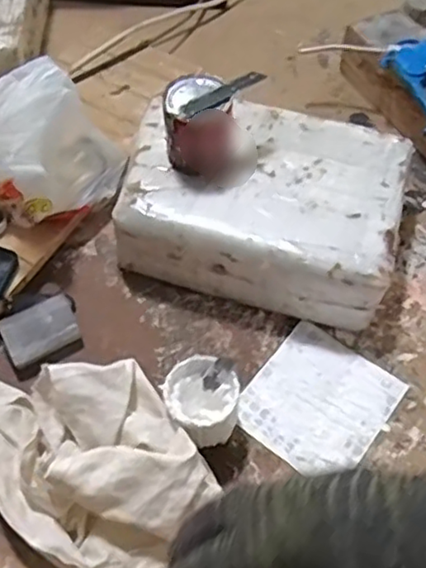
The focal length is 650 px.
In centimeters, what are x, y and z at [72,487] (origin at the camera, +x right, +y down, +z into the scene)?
(-10.5, 15.1, 49.2)

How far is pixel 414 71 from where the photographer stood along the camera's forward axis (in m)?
0.738

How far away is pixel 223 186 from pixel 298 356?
0.181 m

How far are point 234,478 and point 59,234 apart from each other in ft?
0.992

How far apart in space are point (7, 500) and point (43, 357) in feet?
0.466

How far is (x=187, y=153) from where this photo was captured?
2.000 ft

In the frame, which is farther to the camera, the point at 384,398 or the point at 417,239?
the point at 417,239

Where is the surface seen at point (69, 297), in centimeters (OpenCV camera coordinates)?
(-14.4, 1.3, 65.4)

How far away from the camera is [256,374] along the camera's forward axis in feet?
2.055

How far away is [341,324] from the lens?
0.635 metres

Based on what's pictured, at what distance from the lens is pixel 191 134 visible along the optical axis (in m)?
0.594

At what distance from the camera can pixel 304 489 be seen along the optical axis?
1.260 feet

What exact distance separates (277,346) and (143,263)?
0.521 ft

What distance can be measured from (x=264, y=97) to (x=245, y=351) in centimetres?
36.4

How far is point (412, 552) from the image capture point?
35.1 cm

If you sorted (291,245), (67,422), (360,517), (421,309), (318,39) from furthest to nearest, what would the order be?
(318,39)
(421,309)
(291,245)
(67,422)
(360,517)

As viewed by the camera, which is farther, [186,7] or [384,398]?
[186,7]

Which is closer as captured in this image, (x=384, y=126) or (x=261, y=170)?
(x=261, y=170)

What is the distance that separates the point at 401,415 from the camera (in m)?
0.605

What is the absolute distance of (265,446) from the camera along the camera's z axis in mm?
587

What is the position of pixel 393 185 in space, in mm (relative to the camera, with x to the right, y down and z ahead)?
(175, -95, 628)

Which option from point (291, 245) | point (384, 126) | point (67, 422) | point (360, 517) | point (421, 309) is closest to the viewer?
point (360, 517)

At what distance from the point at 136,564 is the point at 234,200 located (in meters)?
0.322
